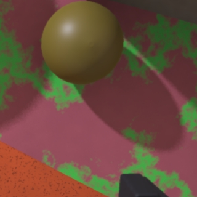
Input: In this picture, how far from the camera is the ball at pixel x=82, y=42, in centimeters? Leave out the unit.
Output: 12.9
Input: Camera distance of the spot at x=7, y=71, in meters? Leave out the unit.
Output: 0.163
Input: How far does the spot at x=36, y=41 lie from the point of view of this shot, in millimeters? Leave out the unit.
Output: 164
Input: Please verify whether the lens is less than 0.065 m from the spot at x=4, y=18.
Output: nope
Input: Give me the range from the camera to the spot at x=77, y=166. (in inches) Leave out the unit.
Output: 7.4
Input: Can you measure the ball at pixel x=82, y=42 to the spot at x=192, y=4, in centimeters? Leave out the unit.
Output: 5.6
